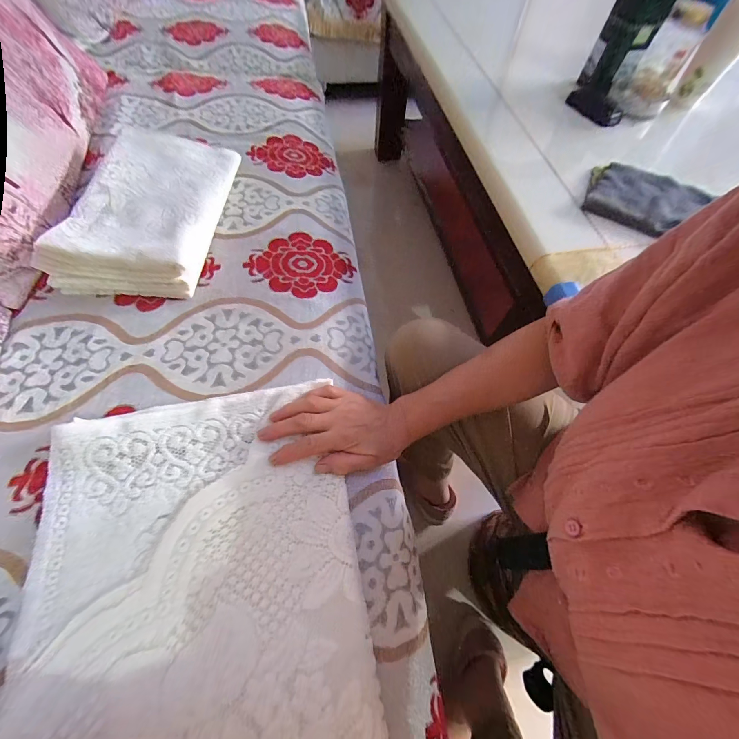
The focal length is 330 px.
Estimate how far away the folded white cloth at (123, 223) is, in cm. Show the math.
Edge pixels: (159, 131), (100, 295)
Real span: about 27.5 cm
Span in the image = sqrt((159 - 100)^2 + (295 - 131)^2) = 174 px
Depth = focal length * real span / span in the image = 330 * 27.5 / 174 = 52.2 cm
